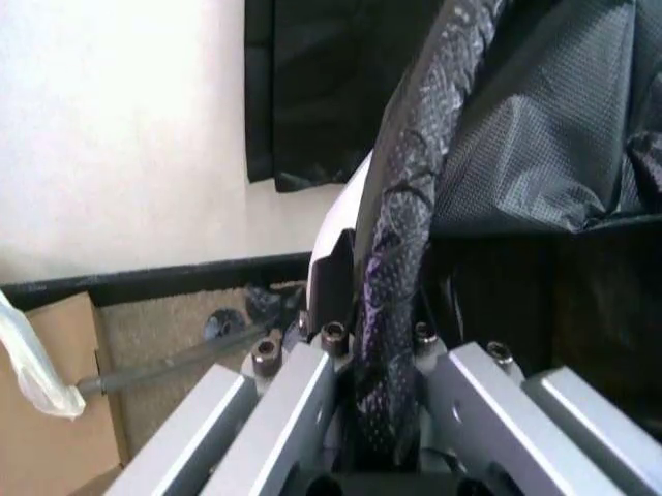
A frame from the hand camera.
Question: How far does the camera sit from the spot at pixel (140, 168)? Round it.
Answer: around 0.38 m

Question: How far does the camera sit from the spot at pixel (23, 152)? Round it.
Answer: around 0.33 m

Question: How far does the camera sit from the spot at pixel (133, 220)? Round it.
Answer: around 0.42 m

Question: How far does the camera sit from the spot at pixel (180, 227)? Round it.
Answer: around 0.46 m

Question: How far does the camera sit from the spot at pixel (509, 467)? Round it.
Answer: around 0.06 m

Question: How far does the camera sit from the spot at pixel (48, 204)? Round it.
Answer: around 0.37 m

